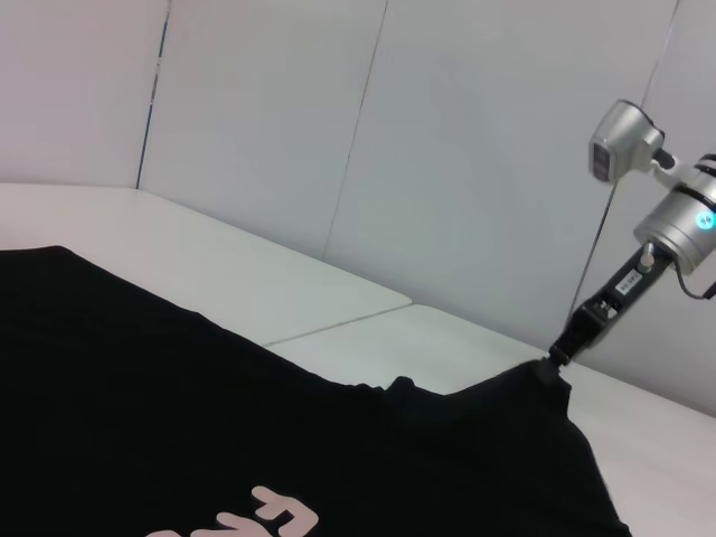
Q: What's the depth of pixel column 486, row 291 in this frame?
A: Its depth is about 898 millimetres.
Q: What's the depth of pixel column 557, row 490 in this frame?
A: Its depth is about 496 millimetres.
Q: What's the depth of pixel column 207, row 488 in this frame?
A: Its depth is about 403 millimetres.
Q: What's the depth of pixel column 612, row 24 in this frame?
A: Its depth is about 798 millimetres.
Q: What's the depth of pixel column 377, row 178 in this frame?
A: Its depth is about 949 millimetres.
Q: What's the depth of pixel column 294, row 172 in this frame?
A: Its depth is about 1006 millimetres.
